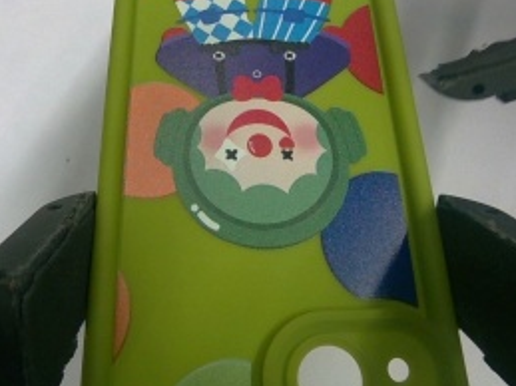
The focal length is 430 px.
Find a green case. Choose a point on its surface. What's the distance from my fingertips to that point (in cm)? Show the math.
Where the fingertips would meet: at (264, 219), depth ≈ 11.4 cm
Green case: at (269, 319), depth ≈ 7.8 cm
Ahead = object depth - fingertip depth = 7.8 - 11.4 = -3.6 cm
Right of the fingertips ≈ -0.2 cm
Down from the fingertips ≈ 1.6 cm
Straight-line distance = √(ahead² + right² + down²) = √((-3.6)² + (-0.2)² + 1.6²) = 3.9 cm
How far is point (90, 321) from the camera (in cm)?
7.8
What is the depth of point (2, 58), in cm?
19.9
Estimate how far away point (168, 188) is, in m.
0.086
